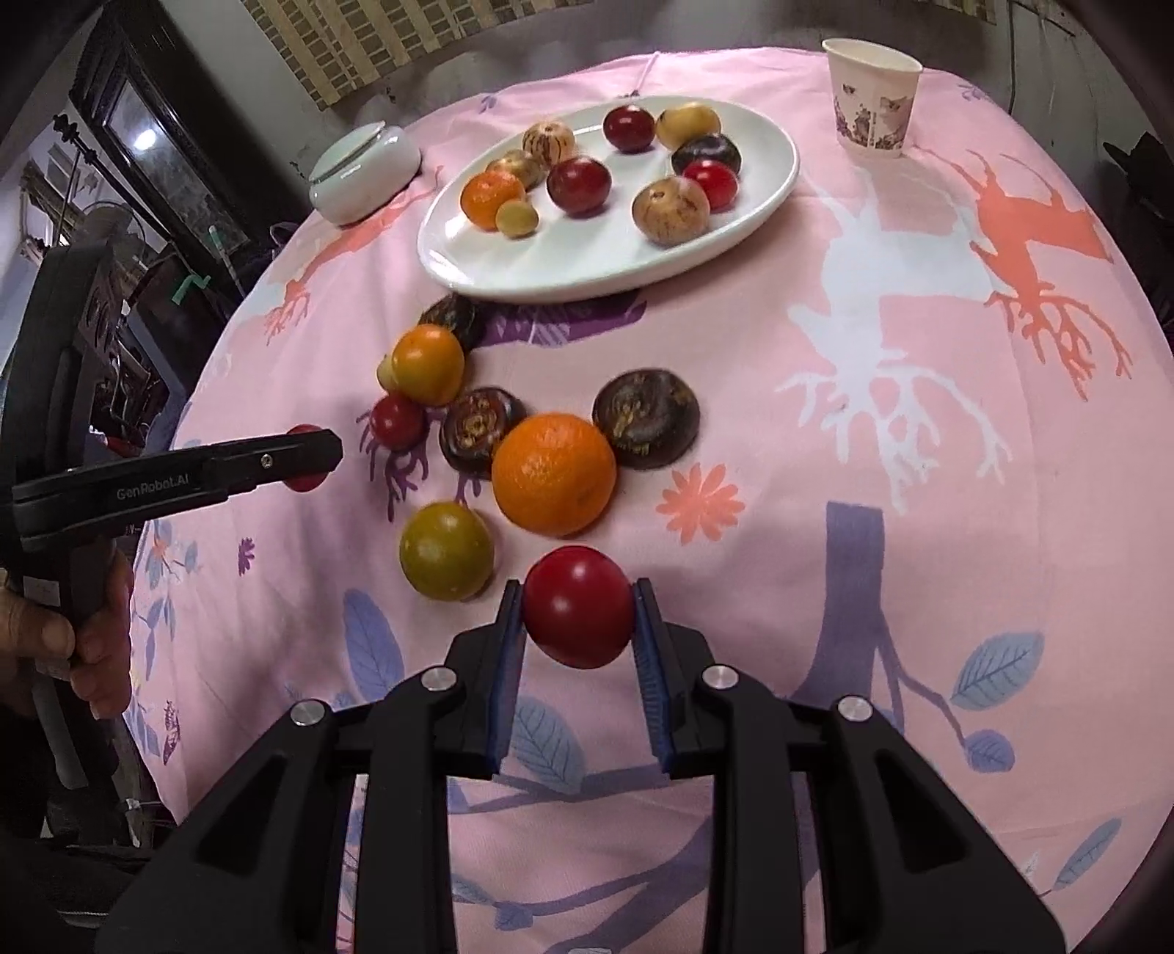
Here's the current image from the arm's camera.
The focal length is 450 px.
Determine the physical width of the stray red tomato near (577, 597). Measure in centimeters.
roughly 2.8 centimeters
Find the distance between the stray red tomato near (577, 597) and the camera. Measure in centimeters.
roughly 10.7 centimeters
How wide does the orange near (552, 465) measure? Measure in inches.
roughly 1.8 inches
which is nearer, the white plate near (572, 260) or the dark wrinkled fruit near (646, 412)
the dark wrinkled fruit
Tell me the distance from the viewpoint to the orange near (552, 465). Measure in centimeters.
roughly 15.5 centimeters
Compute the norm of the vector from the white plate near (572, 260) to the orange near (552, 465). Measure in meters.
roughly 0.152 meters
